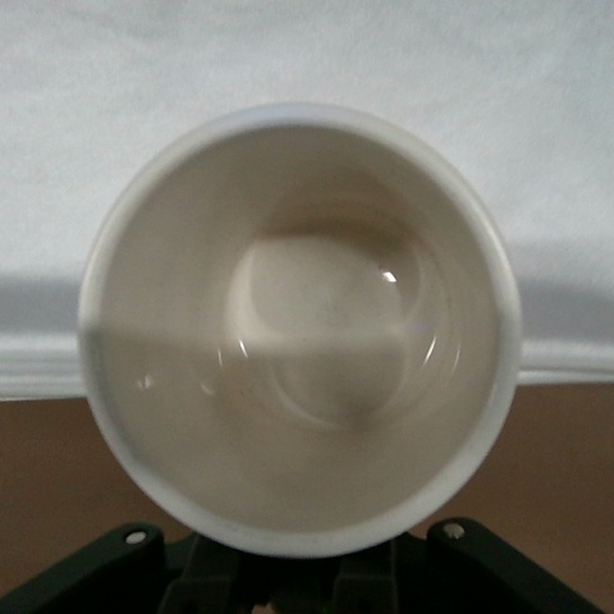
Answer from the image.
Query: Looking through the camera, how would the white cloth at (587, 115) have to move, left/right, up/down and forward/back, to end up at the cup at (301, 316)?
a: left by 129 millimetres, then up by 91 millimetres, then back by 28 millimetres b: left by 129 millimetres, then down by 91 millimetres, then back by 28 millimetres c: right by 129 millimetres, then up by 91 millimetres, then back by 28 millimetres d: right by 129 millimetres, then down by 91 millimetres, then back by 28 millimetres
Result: b
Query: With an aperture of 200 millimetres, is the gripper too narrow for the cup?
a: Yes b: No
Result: b
